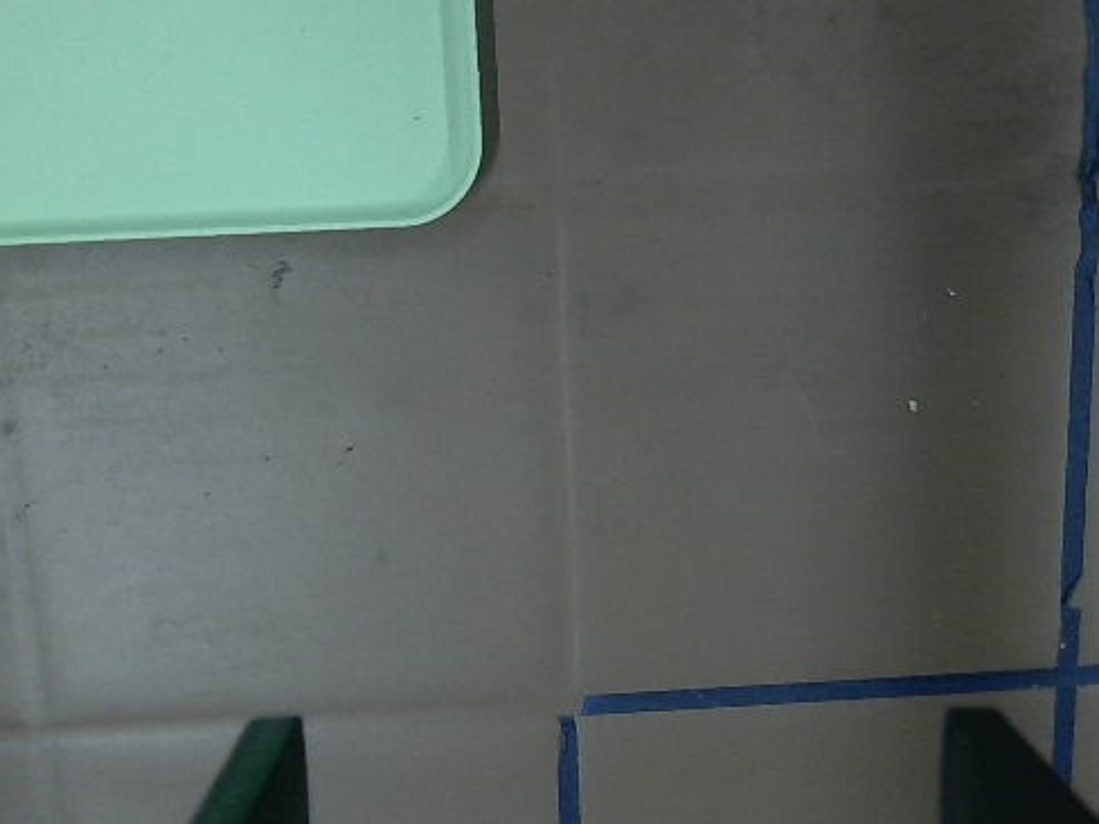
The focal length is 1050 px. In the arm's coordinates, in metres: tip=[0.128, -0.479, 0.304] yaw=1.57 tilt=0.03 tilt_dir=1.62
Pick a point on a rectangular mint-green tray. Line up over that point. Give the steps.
Rectangular mint-green tray: at (97, 28)
Spot straight below the gripper: (551, 423)
Offset right in the picture ≈ -0.182 m
Offset up in the picture ≈ 0.173 m
Picture right, in the arm's axes = (cos(yaw), sin(yaw)) = (cos(1.57), sin(1.57)) = (0.001, 1.000)
Picture up, in the arm's axes = (-sin(yaw), cos(yaw)) = (-1.000, 0.001)
Move = offset right · picture right + offset up · picture up = -0.182 · (0.001, 1.000) + 0.173 · (-1.000, 0.001) = (-0.173, -0.182) m
Goal = tip + move = (0.128, -0.479) + (-0.173, -0.182) = (-0.045, -0.661) m
Distance to move = √((-0.173)² + (-0.182)²) = 0.251 m
Lined up before the move (within 0.02 m)? 0.251 ≥ 0.02, so no
